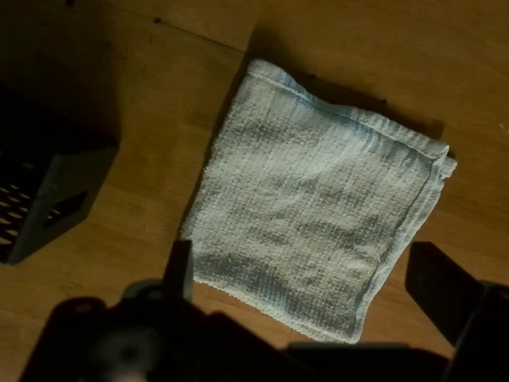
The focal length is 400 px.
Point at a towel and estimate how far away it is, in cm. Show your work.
Location: (311, 186)
Opposite edges: (261, 312), (355, 107)
Size in pixels = √((355 - 261)² + (312 - 107)²) = 226 px
Physical size ≈ 20.3 cm
Distance from the camera = focal length × physical size / size in pixels = 400 × 20.3 / 226 = 35.9 cm
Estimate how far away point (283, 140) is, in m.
0.343
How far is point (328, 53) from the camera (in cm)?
35.2
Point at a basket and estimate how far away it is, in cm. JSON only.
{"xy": [79, 174], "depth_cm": 29.6}
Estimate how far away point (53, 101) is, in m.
0.362
